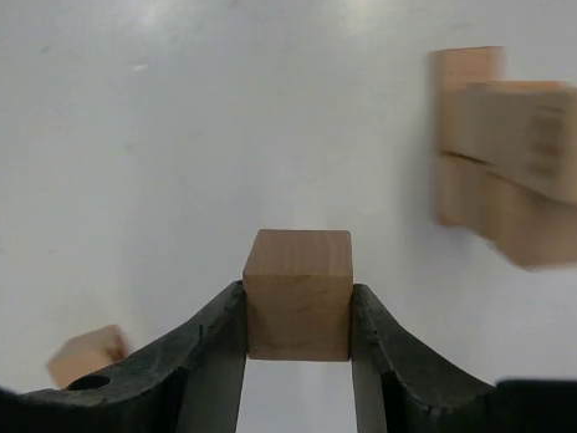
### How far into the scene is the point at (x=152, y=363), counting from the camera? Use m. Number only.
0.085

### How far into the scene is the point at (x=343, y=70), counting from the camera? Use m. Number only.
0.244

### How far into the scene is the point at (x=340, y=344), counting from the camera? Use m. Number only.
0.140

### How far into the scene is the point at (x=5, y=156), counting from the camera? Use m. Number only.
0.256

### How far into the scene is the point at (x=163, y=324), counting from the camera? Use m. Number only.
0.280

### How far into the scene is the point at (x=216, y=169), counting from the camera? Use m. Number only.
0.257

